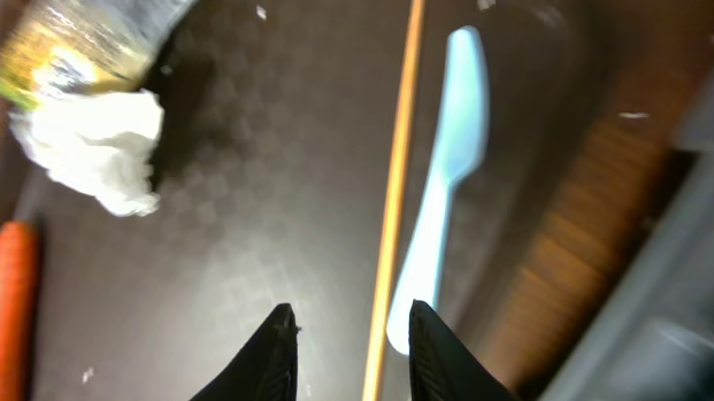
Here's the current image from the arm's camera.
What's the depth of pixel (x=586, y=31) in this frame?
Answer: approximately 7.4 in
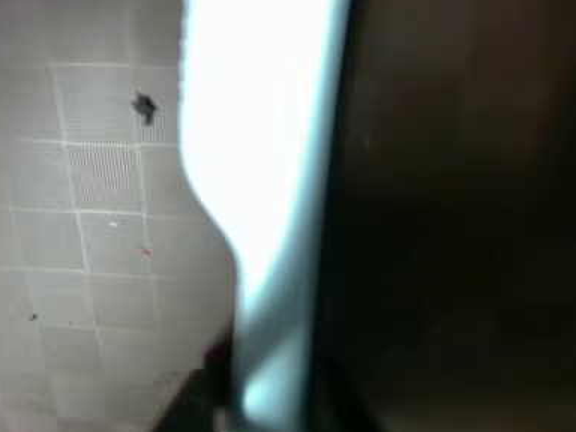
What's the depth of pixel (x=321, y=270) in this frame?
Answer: approximately 3.4 in
